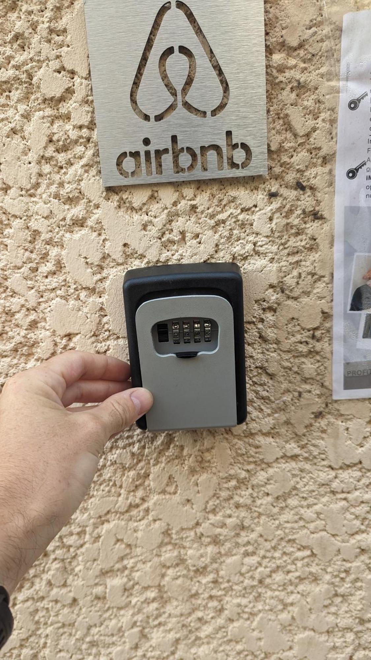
1. Find the distance between the silver faceplate @ 191,376 and the camera.
1: 6.5 centimeters 2: 11.4 centimeters 3: 34.7 centimeters 4: 19.9 centimeters
3
2. Width across the silver faceplate @ 191,376, please.
1: 4.0 centimeters 2: 11.5 centimeters 3: 2.4 centimeters 4: 6.8 centimeters
4
3. Quick check: width of the key lockbox?
1: 14.6 centimeters 2: 4.7 centimeters 3: 8.3 centimeters
3
4. Need the bigger of the key lockbox and the silver faceplate @ 191,376.
1: the silver faceplate 2: the key lockbox
2
5. I'd like the distance from the camera to the key lockbox.
1: 34.5 centimeters 2: 15.1 centimeters 3: 52.3 centimeters 4: 22.8 centimeters
1
